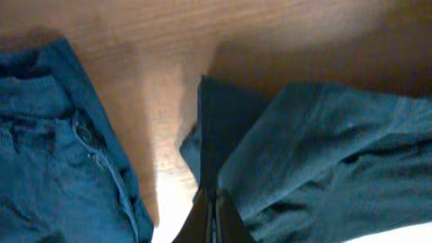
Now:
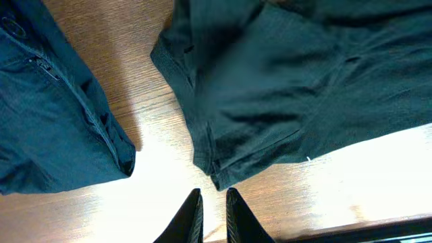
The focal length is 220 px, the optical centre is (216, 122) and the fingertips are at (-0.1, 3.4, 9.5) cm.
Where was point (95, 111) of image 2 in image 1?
[127, 194]
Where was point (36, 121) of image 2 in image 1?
[78, 204]
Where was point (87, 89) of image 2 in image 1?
[124, 175]
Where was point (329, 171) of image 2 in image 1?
out of view
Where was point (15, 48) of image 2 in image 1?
[82, 147]
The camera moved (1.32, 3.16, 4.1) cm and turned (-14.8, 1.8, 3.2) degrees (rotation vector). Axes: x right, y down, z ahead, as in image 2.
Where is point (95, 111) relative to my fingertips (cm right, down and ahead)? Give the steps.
Same point in image 1: (127, 194)
Lens distortion: small
Without the rotation = (127, 194) rotated by (14.8, -1.8, -3.2) degrees = (126, 140)
Parallax in x = 126 - 95 = 31 px
Pixels from centre = 126 - 216 = -90 px
Depth = (focal length * move right - pixels from centre * move ahead) / parallax = (220 * 1.32 - (-90) * 4.1) / 31 = (290.4 - (-369)) / 31 = 659.4 / 31 = 21.3 cm
Right of the camera ≈ -11.9 cm
Down from the camera ≈ -1.0 cm
Offset = (right, down, depth) - fingertips = (-11.9, -1.0, 21.3) - (-0.1, 3.4, 9.5) = (-11.8, -4.4, 11.8) cm
Between the fingers? no
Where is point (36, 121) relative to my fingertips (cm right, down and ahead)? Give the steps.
Same point in image 1: (78, 204)
Lens distortion: small
Without the rotation = (78, 204) rotated by (14.8, -1.8, -3.2) degrees = (80, 152)
Parallax in x = 80 - 36 = 44 px
Pixels from centre = 80 - 216 = -136 px
Depth = (focal length * move right - pixels from centre * move ahead) / parallax = (220 * 1.32 - (-136) * 4.1) / 44 = (290.4 - (-557.6)) / 44 = 848 / 44 = 19.3 cm
Right of the camera ≈ -16.1 cm
Down from the camera ≈ 0.0 cm
Offset = (right, down, depth) - fingertips = (-16.1, 0.0, 19.3) - (-0.1, 3.4, 9.5) = (-16.0, -3.4, 9.8) cm
Between the fingers? no
